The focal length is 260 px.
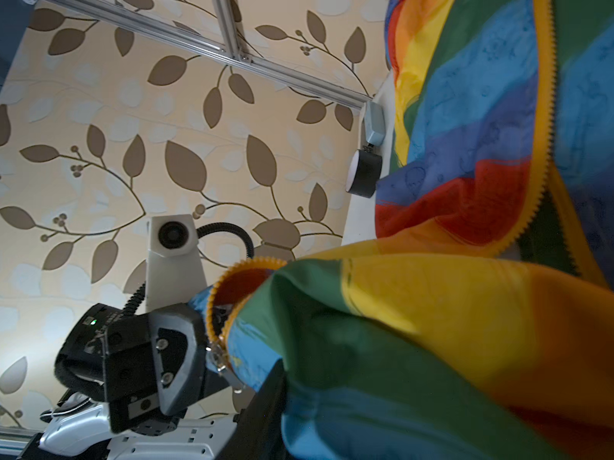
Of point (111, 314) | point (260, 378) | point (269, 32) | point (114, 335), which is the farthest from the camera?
point (269, 32)

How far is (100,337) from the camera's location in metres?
0.270

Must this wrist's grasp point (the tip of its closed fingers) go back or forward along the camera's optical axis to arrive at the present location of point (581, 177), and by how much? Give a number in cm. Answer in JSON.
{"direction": "forward", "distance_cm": 1.8}

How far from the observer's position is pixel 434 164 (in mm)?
211

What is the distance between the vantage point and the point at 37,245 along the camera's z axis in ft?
2.369

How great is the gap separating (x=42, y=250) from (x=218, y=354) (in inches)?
32.79

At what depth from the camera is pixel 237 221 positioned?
0.765m

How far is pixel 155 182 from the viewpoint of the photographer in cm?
75.2

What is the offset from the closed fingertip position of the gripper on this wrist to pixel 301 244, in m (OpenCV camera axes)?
(-0.020, -0.009, 0.682)

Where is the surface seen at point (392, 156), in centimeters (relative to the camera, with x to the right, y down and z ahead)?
(13.2, -10.6, 38.3)

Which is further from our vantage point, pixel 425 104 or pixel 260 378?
pixel 425 104

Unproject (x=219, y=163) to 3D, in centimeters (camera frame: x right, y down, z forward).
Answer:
(-24.6, -18.2, 76.9)

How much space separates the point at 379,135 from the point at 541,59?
1.291ft

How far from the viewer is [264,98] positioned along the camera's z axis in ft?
2.589

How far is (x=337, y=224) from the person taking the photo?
2.589 ft

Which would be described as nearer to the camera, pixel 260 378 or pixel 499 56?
pixel 260 378

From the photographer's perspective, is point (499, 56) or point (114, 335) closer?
point (499, 56)

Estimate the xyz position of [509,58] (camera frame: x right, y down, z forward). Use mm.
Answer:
(136, -108, 157)

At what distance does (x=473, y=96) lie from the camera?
18.9cm

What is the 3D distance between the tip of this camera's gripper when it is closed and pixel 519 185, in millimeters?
142

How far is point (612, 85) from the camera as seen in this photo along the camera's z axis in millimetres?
101

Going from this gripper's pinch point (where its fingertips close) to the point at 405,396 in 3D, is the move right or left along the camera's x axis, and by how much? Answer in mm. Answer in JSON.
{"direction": "right", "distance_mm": 18}

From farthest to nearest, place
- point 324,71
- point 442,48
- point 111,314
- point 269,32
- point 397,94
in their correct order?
1. point 324,71
2. point 269,32
3. point 397,94
4. point 111,314
5. point 442,48

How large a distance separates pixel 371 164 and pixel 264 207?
38.0 centimetres

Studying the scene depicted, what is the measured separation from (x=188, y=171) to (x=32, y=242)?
1.314ft

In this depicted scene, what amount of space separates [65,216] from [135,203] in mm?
161

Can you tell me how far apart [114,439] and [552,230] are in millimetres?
544
